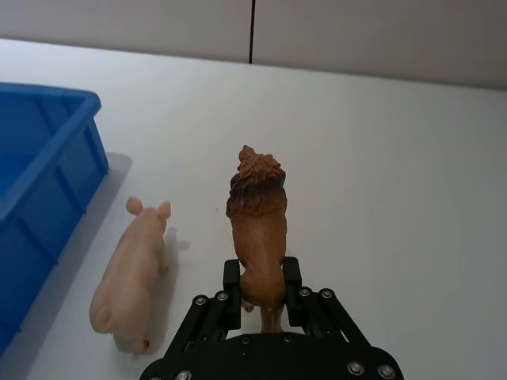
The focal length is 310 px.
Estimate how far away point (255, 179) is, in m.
0.163
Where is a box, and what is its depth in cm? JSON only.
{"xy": [48, 99], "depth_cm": 24.9}
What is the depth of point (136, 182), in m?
0.282
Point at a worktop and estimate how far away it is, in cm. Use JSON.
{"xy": [380, 174], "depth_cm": 30.5}
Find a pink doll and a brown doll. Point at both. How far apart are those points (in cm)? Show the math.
Pink doll: pixel (131, 274), depth ≈ 16.8 cm
Brown doll: pixel (257, 210), depth ≈ 16.3 cm
Gap in the image plane ≈ 7.6 cm
Depth gap = 16.8 − 16.3 = 0.5 cm
Straight-line distance = √(gap in the image plane² + depth gap²) = √(7.6² + 0.5²) = 7.6 cm
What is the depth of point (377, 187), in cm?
29.3
